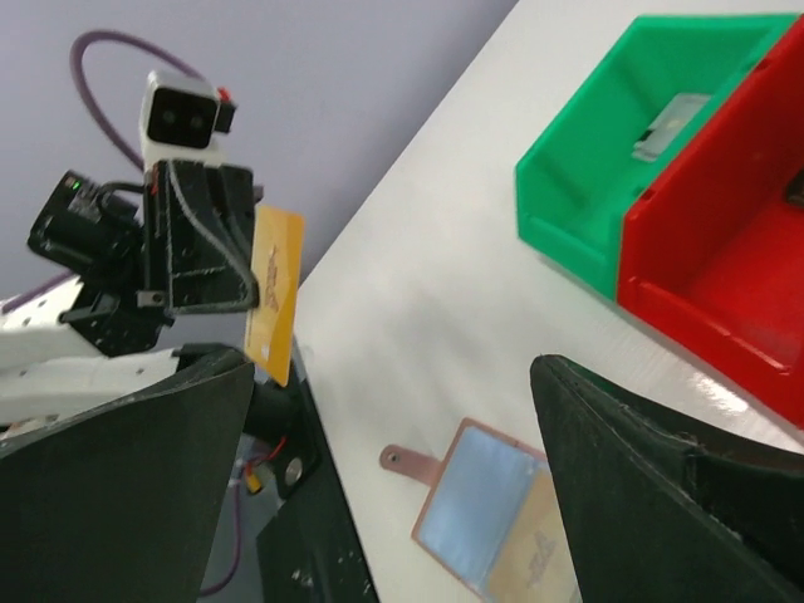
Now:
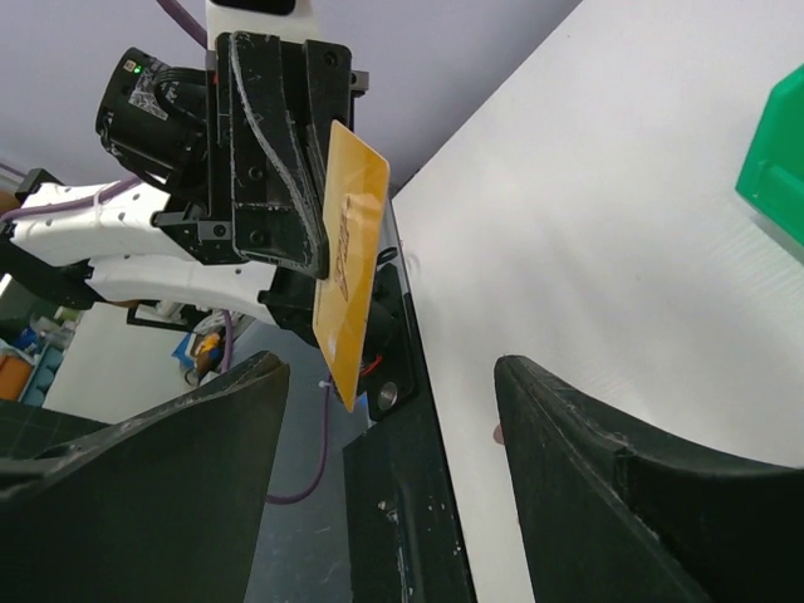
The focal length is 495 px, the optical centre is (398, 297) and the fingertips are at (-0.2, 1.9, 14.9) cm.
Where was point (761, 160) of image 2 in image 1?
[525, 213]
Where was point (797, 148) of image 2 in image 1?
[543, 203]
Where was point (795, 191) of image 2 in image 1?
[545, 228]
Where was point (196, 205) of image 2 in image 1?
[108, 296]
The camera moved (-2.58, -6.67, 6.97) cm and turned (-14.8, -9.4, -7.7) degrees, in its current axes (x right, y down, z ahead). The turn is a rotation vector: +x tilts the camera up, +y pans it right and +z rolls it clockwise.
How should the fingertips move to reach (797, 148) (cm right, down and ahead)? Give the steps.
Match in image 1: (543, 203)
Lens distortion: small
Corrected for the turn = (543, 203) rotated by (14.8, 9.4, 7.7) degrees = (677, 79)
Parallax in x = 677 - 797 = -120 px
Pixels from centre = 677 - 398 = 279 px
Depth = (focal length · move right - pixels from centre · move ahead) / parallax = (495 · (-2.58) - 279 · 6.97) / (-120) = (-1277.1 - 1944.63) / (-120) = -3221.73 / (-120) = 26.8 cm
Right of the camera ≈ 21.9 cm
Down from the camera ≈ -8.2 cm
From the fingertips = (right, down, depth) - fingertips = (21.9, -8.2, 26.8) - (-0.2, 1.9, 14.9) = (22.1, -10.1, 11.9) cm
Is that point where the fingertips would close? no
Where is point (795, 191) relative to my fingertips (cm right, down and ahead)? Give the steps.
Match in image 1: (545, 228)
Lens distortion: small
Corrected for the turn = (545, 228) rotated by (14.8, 9.4, 7.7) degrees = (672, 110)
Parallax in x = 672 - 795 = -123 px
Pixels from centre = 672 - 398 = 274 px
Depth = (focal length · move right - pixels from centre · move ahead) / parallax = (495 · (-2.58) - 274 · 6.97) / (-123) = (-1277.1 - 1909.78) / (-123) = -3186.88 / (-123) = 25.9 cm
Right of the camera ≈ 21.1 cm
Down from the camera ≈ -5.6 cm
From the fingertips = (right, down, depth) - fingertips = (21.1, -5.6, 25.9) - (-0.2, 1.9, 14.9) = (21.3, -7.5, 11.0) cm
Is that point where the fingertips would close? no
